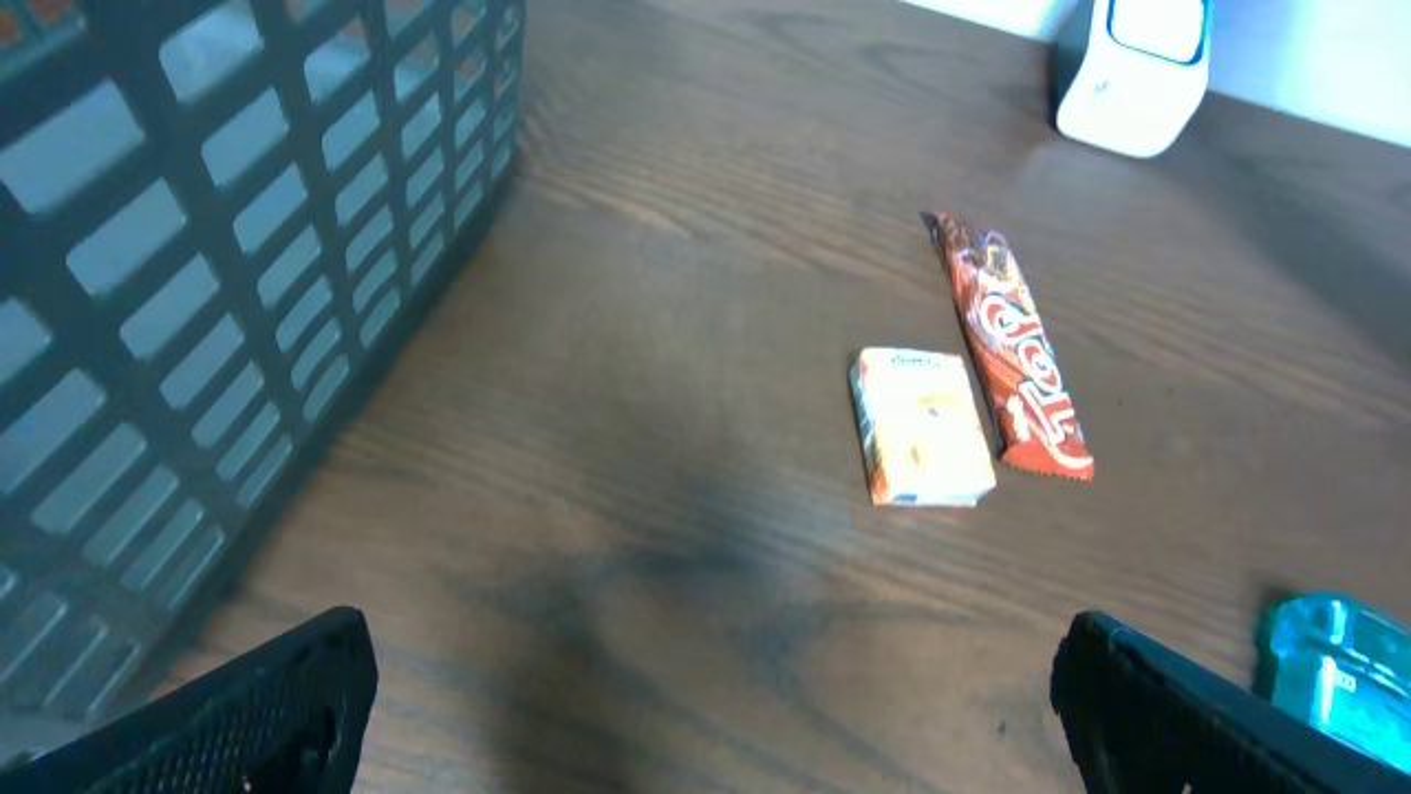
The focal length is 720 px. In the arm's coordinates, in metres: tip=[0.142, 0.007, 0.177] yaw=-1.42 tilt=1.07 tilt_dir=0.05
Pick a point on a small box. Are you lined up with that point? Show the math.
Small box: pixel (918, 420)
Going straight down, the gripper lands: below the picture
Gap right in the picture ≈ 0.130 m
Gap up in the picture ≈ 0.155 m
Picture right, in the arm's axes = (cos(yaw), sin(yaw)) = (cos(-1.42), sin(-1.42)) = (0.150, -0.989)
Picture up, in the arm's axes = (-sin(yaw), cos(yaw)) = (0.989, 0.150)
Move = gap right · picture right + gap up · picture up = 0.130 · (0.150, -0.989) + 0.155 · (0.989, 0.150) = (0.173, -0.105) m
Target = tip + move = (0.142, 0.007) + (0.173, -0.105) = (0.315, -0.098) m
Distance to move = √(0.173² + (-0.105)²) = 0.202 m
Lined up (within 0.02 m)? 0.202 ≥ 0.02, so no
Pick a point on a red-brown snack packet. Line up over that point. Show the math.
Red-brown snack packet: pixel (1030, 404)
Going straight down, the gripper lands: below the picture
Gap right in the picture ≈ 0.195 m
Gap up in the picture ≈ 0.176 m
Picture right, in the arm's axes = (cos(yaw), sin(yaw)) = (cos(-1.42), sin(-1.42)) = (0.150, -0.989)
Picture up, in the arm's axes = (-sin(yaw), cos(yaw)) = (0.989, 0.150)
Move = gap right · picture right + gap up · picture up = 0.195 · (0.150, -0.989) + 0.176 · (0.989, 0.150) = (0.203, -0.166) m
Target = tip + move = (0.142, 0.007) + (0.203, -0.166) = (0.345, -0.159) m
Distance to move = √(0.203² + (-0.166)²) = 0.262 m
Lined up before moving (within 0.02 m)? 0.262 ≥ 0.02, so no
